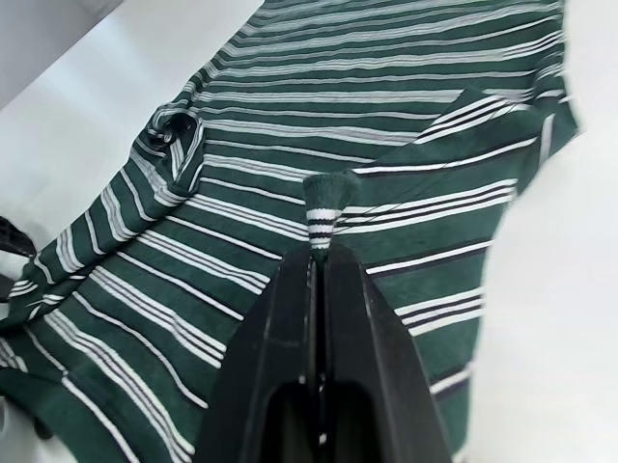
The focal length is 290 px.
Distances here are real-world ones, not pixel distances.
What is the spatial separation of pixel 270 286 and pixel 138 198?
0.664ft

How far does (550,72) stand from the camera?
156 millimetres

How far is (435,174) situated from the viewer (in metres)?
0.14

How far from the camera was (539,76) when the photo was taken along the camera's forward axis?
15.8cm

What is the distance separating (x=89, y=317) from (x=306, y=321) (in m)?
0.20

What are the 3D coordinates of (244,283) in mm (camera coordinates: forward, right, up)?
(159, -37, -21)

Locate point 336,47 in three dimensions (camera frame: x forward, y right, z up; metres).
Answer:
(0.256, 0.021, 0.172)

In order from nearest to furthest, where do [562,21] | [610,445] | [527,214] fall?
[610,445] < [527,214] < [562,21]

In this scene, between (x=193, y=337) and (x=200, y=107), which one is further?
(x=200, y=107)

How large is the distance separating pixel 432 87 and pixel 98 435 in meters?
0.27

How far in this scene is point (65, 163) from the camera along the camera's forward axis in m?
0.33

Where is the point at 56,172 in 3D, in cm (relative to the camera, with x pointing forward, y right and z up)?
(32.9, -28.8, 8.2)

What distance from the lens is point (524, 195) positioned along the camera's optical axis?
0.13m

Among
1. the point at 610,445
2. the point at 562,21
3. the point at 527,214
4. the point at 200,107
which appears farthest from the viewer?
the point at 200,107

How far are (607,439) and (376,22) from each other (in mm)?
303

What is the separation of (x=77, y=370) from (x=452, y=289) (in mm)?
205

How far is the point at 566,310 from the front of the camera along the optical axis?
0.11 m

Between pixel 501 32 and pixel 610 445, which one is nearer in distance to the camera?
pixel 610 445

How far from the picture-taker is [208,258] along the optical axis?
0.18m

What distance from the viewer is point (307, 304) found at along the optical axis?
0.07 metres

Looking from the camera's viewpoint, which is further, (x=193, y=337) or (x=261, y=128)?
(x=261, y=128)

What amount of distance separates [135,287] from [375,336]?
18.2 centimetres

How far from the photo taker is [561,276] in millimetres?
115
